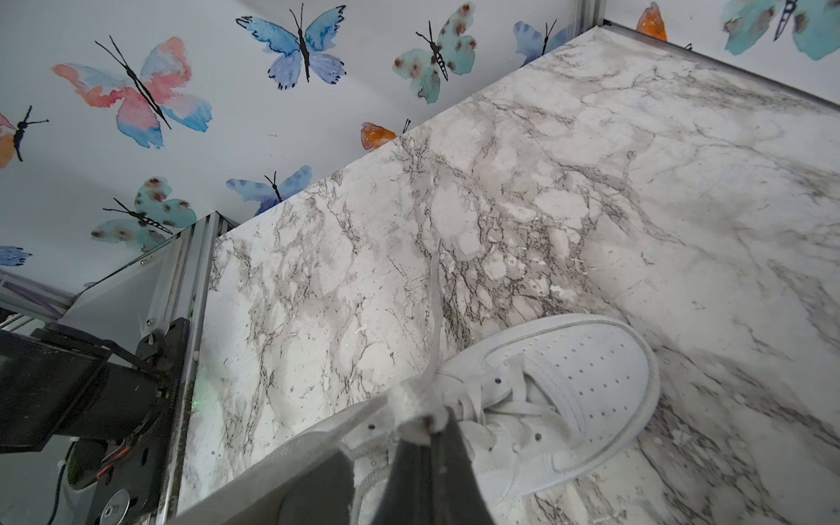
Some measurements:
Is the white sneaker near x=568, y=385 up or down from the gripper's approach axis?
The gripper should go down.
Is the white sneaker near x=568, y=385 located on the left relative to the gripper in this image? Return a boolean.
false
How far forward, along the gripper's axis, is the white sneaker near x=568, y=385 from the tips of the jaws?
That'd be 5.9 centimeters.
